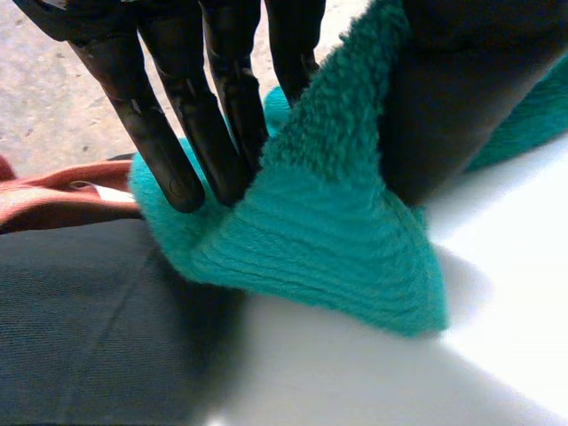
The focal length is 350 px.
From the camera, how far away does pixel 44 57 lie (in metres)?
0.449

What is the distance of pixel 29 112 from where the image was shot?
1.476 feet

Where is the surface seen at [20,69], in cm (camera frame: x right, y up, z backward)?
(-33.5, 18.6, -43.9)

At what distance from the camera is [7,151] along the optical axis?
0.445m

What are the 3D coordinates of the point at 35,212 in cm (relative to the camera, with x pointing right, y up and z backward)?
(-10.7, 0.1, -14.7)

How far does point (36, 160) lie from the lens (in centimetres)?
46.2

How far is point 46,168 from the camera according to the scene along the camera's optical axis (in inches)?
18.45

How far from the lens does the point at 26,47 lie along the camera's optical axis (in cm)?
43.8

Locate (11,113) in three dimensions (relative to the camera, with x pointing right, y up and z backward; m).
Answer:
(-0.349, 0.132, -0.441)

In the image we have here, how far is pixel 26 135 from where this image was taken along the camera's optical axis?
0.452 metres

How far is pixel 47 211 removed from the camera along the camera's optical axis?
152mm

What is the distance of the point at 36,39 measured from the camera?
0.442m
